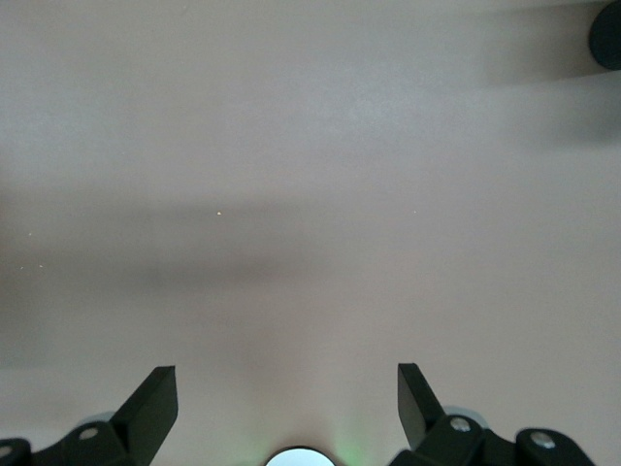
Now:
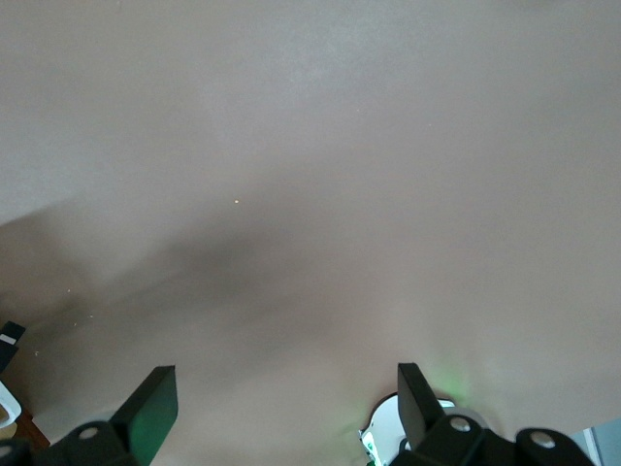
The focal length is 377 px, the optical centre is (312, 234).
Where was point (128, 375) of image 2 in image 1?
[51, 335]
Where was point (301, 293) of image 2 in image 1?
[245, 318]
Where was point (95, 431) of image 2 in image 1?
on the gripper
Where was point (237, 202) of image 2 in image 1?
[219, 214]
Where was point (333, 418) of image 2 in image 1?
[230, 450]
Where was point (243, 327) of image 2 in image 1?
[179, 330]
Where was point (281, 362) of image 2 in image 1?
[203, 377]
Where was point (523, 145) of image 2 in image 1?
[489, 260]
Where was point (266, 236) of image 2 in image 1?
[234, 254]
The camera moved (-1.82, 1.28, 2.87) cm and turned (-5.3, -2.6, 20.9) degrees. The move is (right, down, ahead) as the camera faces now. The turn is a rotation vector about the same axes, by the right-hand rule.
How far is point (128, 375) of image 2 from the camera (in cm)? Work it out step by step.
Same point in image 1: (51, 335)
Lens distortion: small
Without the rotation = (51, 335) rotated by (5.3, 2.6, -20.9) degrees = (126, 375)
Parallax in x = 126 - 128 = -2 px, too small to triangulate
Estimated depth: about 66.3 cm
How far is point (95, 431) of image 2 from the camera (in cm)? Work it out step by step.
Same point in image 1: it moves with the camera, so can't triangulate
Estimated depth: about 10.3 cm
